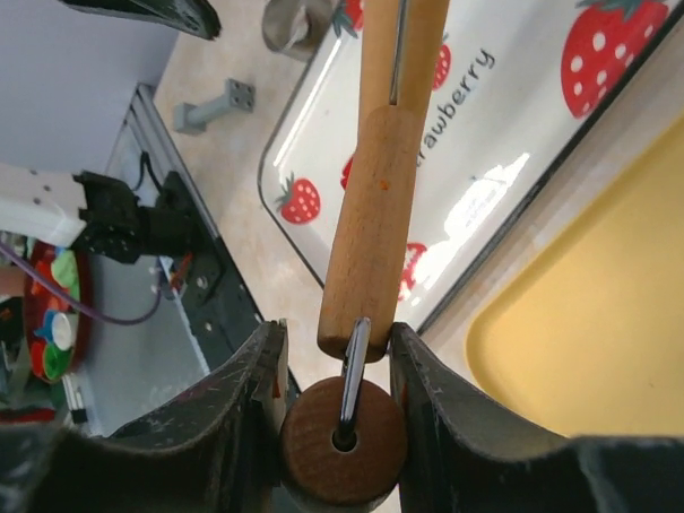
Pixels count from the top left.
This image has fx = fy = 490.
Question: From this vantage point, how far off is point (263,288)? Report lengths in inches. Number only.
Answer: 20.8

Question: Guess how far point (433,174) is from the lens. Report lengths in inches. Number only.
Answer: 14.7

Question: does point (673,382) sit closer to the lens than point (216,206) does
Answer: Yes

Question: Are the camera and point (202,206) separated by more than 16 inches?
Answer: Yes

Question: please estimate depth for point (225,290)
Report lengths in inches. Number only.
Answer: 22.7

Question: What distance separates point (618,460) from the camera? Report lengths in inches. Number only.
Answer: 1.3

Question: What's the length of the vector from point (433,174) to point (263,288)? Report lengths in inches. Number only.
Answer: 9.4

